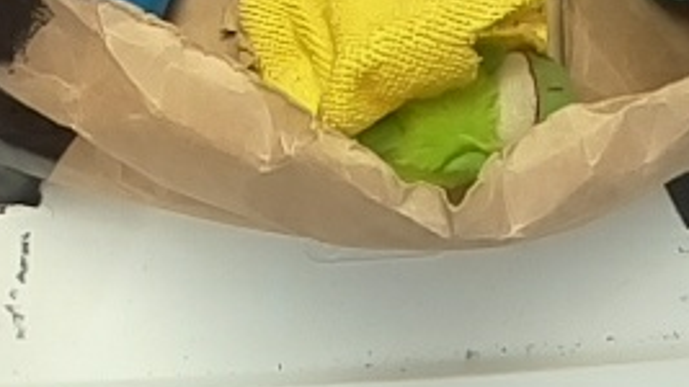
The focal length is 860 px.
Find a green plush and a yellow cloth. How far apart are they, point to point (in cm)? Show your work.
Green plush: pixel (439, 140), depth ≈ 25.1 cm
Yellow cloth: pixel (354, 34), depth ≈ 23.3 cm
Difference across the image ≈ 3.8 cm
Depth difference = 25.1 - 23.3 = 1.8 cm
Distance = √(difference across the image² + depth difference²) = √(3.8² + 1.8²) = 4.2 cm
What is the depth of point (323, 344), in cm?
28.3
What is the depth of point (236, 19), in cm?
27.4
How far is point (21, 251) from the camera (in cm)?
29.0
